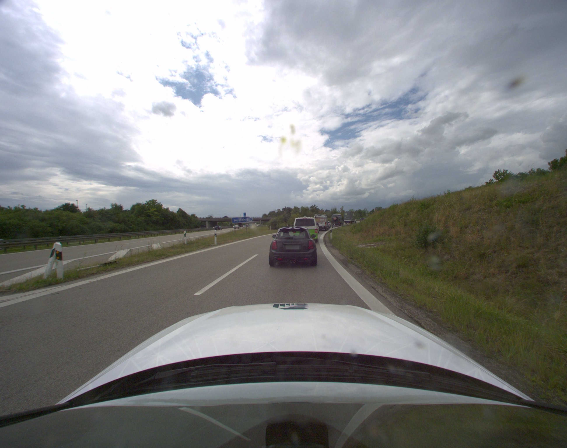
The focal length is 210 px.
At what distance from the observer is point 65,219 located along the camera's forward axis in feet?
138

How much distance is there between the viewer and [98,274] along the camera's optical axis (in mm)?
6701

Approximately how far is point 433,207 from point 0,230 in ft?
170

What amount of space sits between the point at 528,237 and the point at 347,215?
5728 centimetres

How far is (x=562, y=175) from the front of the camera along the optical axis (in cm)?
803

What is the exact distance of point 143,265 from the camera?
26.2ft

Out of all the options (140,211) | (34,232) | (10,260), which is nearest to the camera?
(10,260)

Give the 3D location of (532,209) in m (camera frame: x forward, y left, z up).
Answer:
(7.32, -8.46, 0.47)

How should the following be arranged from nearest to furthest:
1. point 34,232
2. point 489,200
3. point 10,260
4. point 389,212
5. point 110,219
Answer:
point 489,200, point 10,260, point 389,212, point 34,232, point 110,219

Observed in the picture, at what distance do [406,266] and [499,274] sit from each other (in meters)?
2.51

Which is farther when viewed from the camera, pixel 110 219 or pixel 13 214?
pixel 110 219

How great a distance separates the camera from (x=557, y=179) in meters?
8.19

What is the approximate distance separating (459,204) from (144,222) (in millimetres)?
82112

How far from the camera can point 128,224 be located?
5870 cm

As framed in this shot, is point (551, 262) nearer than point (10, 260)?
Yes

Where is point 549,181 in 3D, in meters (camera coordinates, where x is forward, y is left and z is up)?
(8.00, -9.88, 1.55)

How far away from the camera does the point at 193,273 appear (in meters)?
6.85

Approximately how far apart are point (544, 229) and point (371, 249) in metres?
6.19

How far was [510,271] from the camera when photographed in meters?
5.90

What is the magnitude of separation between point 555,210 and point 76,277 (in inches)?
579

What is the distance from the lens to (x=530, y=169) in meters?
42.4

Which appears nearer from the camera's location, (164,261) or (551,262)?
(551,262)

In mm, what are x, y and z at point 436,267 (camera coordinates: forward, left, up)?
(7541, -5313, -1555)
